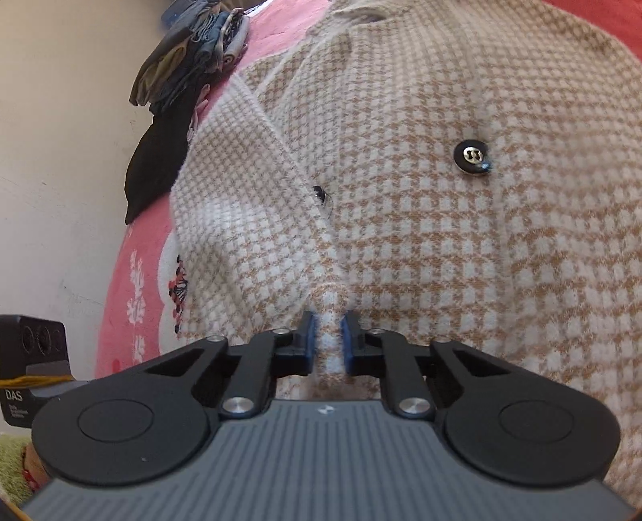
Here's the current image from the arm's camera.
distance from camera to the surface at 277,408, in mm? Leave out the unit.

57

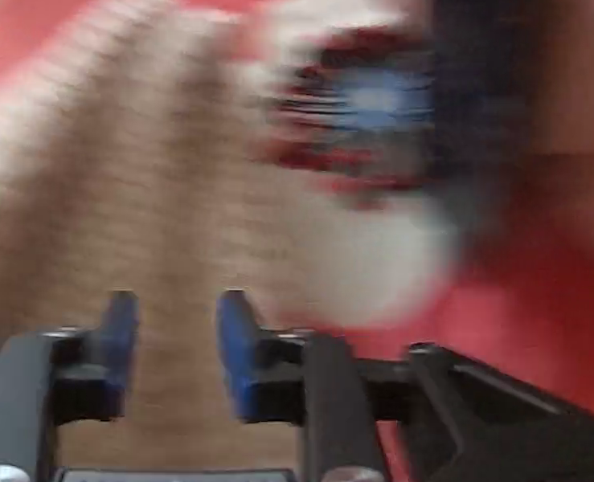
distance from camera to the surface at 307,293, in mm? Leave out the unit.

299

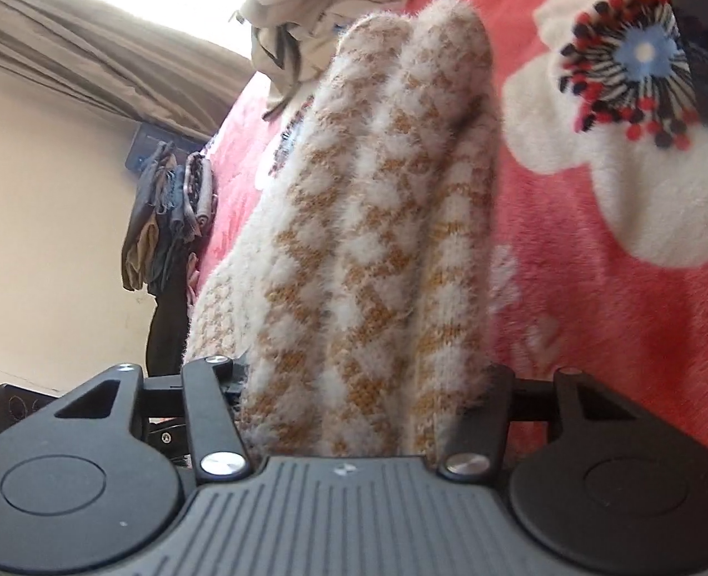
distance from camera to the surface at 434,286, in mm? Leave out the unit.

83

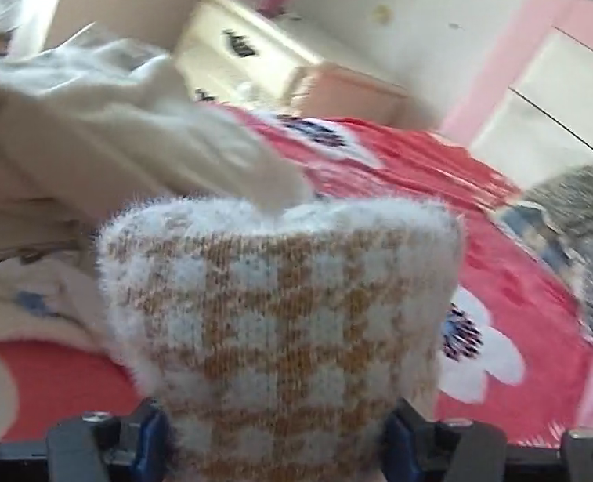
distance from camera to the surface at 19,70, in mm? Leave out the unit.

349

